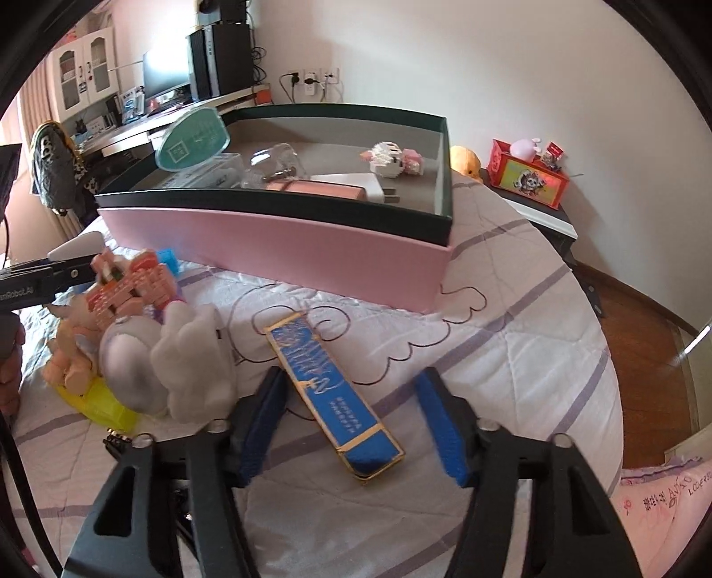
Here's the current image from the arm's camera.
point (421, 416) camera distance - 10.4 centimeters.
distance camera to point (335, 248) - 12.3 centimeters.
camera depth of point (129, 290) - 9.4 centimeters.
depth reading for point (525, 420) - 9.8 centimeters.
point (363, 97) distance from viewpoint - 95.0 centimeters.
